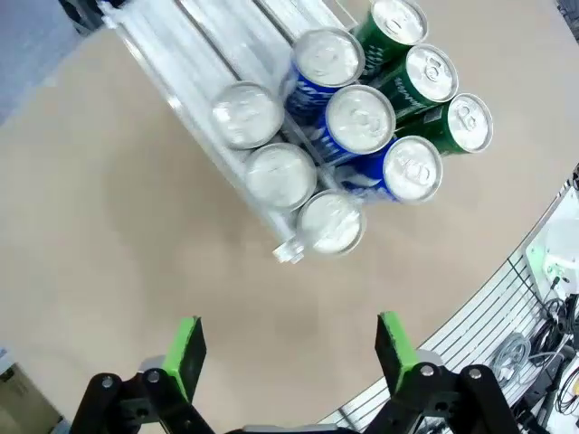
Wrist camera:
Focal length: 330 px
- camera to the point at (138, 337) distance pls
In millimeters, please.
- approximately 359 millimeters
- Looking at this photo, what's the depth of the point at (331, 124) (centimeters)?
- approximately 22.5 centimeters
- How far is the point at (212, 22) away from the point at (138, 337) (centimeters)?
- approximately 39.4 centimeters
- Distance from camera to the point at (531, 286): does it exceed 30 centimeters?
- yes
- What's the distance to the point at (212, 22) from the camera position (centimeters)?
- approximately 32.7 centimeters
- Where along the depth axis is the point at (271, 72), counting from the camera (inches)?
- approximately 13.5 inches
